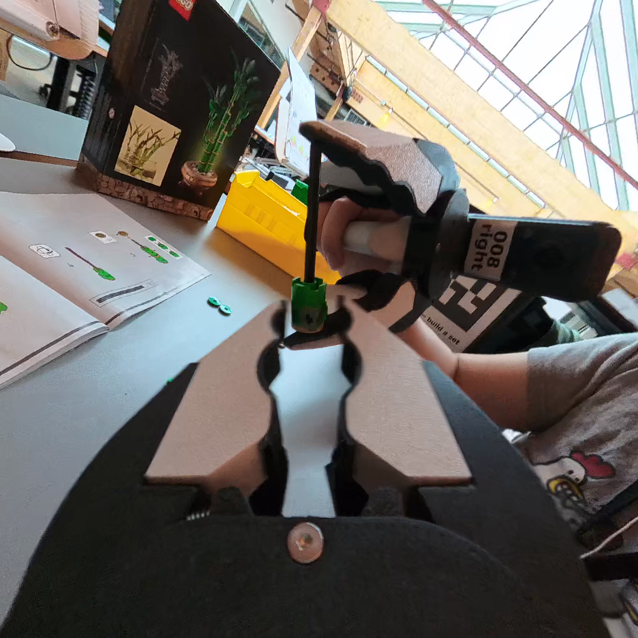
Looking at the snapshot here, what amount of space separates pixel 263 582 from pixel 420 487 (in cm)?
3.4

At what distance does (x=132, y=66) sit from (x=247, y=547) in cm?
48.4

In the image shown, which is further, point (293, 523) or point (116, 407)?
point (116, 407)

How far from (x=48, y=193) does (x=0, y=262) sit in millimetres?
164

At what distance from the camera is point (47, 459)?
0.520 feet

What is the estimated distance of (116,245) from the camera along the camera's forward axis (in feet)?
1.126

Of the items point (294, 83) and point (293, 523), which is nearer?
point (293, 523)

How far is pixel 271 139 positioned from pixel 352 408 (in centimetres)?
459.7

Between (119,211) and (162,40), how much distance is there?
0.198 meters

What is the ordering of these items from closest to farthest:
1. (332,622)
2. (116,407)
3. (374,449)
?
(332,622), (374,449), (116,407)

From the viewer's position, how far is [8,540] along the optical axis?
0.423ft

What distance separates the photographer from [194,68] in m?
0.393

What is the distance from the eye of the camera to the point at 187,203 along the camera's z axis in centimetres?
51.2

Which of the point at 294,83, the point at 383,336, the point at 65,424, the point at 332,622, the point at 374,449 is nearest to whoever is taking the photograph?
the point at 332,622

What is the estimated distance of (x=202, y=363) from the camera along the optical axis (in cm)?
9.3

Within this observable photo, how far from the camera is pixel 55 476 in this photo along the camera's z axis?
0.155 metres

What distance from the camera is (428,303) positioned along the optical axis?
0.740 ft

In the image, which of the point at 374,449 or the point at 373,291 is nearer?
the point at 374,449

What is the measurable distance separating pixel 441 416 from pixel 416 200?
128mm

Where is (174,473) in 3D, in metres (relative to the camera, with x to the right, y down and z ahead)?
(-0.030, 0.032, 0.063)

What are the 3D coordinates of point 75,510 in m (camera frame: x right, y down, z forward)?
(-0.046, 0.037, 0.057)

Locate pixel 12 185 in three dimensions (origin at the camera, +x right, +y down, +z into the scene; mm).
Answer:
(-312, -135, 313)

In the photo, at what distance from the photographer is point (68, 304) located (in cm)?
23.3
